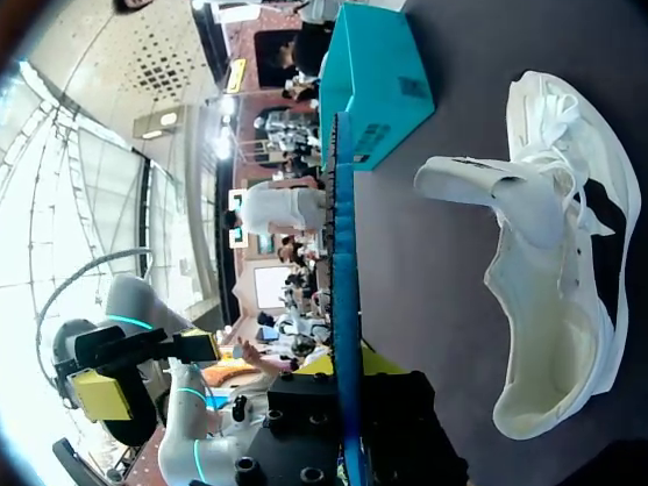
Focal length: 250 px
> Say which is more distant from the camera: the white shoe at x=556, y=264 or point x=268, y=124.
Point x=268, y=124 is further.
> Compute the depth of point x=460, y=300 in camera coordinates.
Roughly 12.5 inches from the viewpoint.
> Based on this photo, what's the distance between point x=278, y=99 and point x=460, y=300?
I get 252.4 inches.
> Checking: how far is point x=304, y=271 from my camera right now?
138.6 inches.
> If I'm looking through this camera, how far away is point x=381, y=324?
About 26.8 inches.
